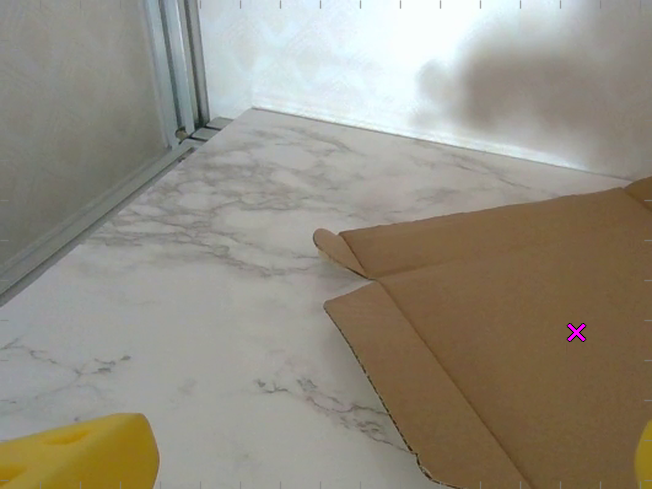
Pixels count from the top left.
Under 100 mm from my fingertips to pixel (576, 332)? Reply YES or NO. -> NO.
